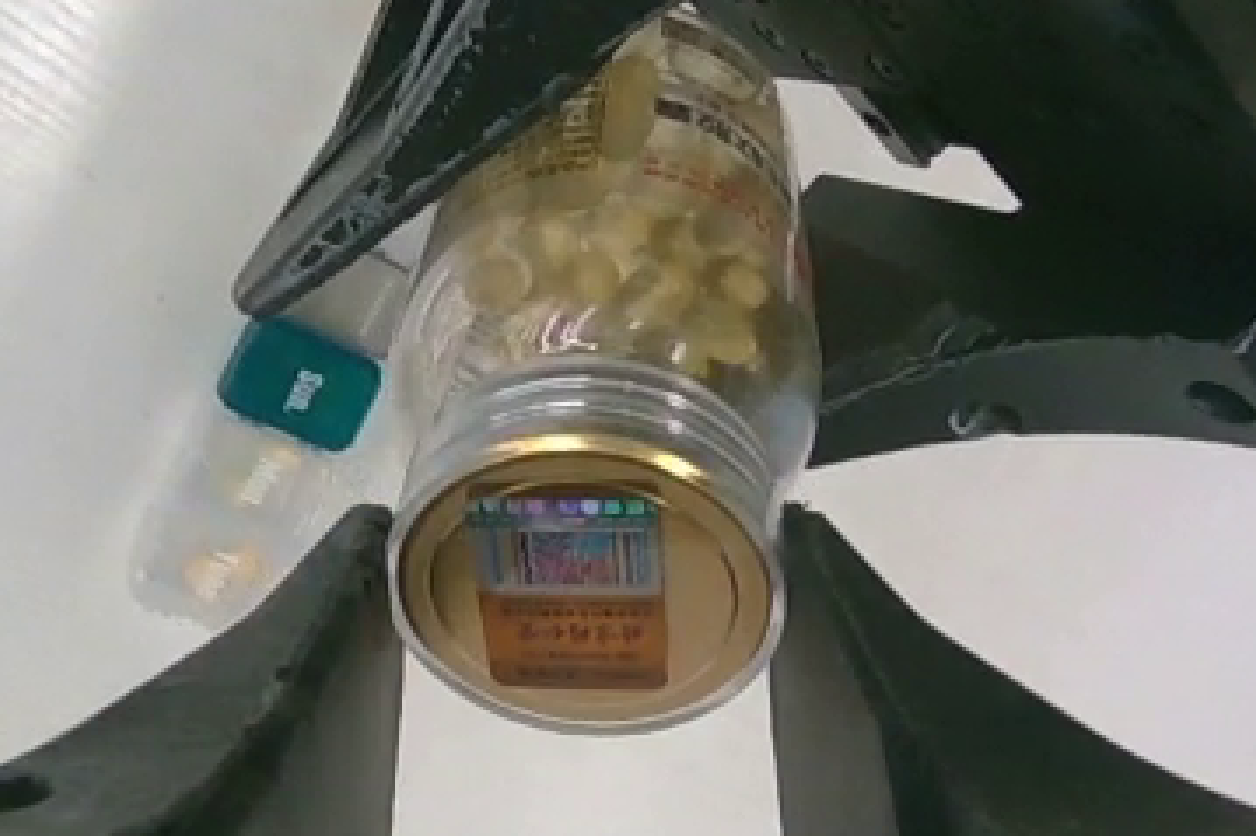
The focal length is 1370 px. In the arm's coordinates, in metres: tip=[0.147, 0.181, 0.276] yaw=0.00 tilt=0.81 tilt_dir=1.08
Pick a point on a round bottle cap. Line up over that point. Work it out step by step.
Round bottle cap: at (582, 582)
Where the gripper would land: (594, 541)
Offset right in the image ≈ -0.009 m
Offset up in the image ≈ 0.001 m
Image right, in the arm's axes = (cos(yaw), sin(yaw)) = (cos(0.00), sin(0.00)) = (1.000, 0.000)
Image up, in the arm's axes = (-sin(yaw), cos(yaw)) = (0.000, 1.000)
Move = offset right × image right + offset up × image up = -0.009 × (1.000, 0.000) + 0.001 × (0.000, 1.000) = (-0.009, 0.001) m
Target = tip + move = (0.147, 0.181) + (-0.009, 0.001) = (0.138, 0.182) m
Distance to move = √((-0.009)² + 0.001²) = 0.009 m
Lined up to begin with (within 0.02 m)? 0.009 < 0.02, so yes
